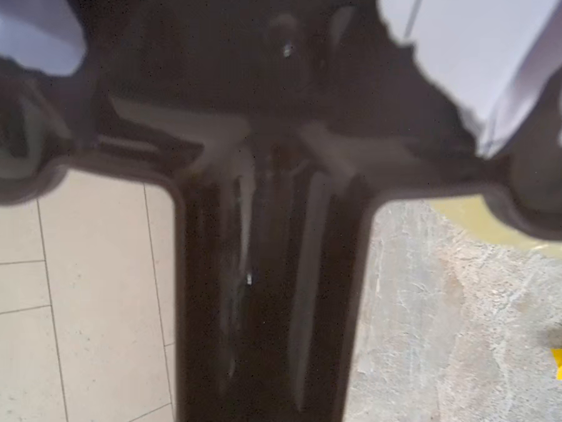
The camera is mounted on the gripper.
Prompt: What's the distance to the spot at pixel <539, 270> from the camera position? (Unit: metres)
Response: 0.310

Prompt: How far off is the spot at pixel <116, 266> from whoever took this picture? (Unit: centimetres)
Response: 41.0

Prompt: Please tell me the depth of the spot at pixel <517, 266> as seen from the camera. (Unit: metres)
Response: 0.317

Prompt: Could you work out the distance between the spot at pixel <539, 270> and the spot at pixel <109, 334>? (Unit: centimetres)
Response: 36.7

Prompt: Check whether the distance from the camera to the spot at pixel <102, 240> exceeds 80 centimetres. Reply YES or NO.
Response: NO.

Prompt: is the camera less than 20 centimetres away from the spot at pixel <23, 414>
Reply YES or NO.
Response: NO.

